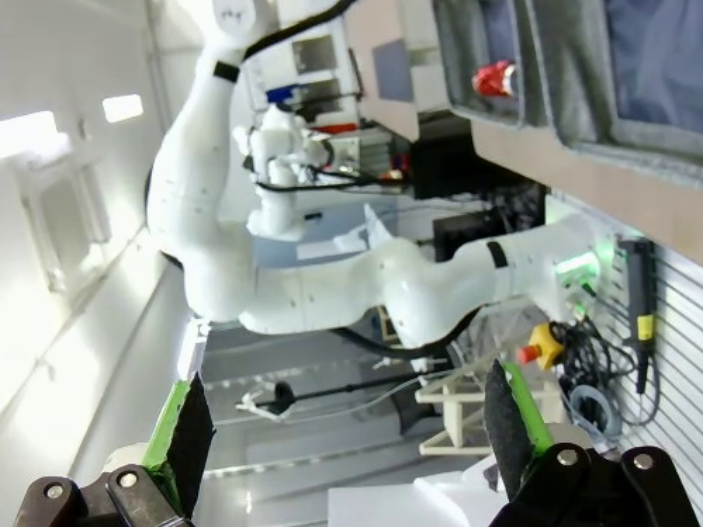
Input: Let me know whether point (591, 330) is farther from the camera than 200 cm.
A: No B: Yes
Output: A
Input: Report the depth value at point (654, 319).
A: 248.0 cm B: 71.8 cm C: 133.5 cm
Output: B
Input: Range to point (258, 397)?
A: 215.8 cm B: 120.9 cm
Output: A
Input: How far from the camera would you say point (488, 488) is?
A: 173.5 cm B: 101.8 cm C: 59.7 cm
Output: B
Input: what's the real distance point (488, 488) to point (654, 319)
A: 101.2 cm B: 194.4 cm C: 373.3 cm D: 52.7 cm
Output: D
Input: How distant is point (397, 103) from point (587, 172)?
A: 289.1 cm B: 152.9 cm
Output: B
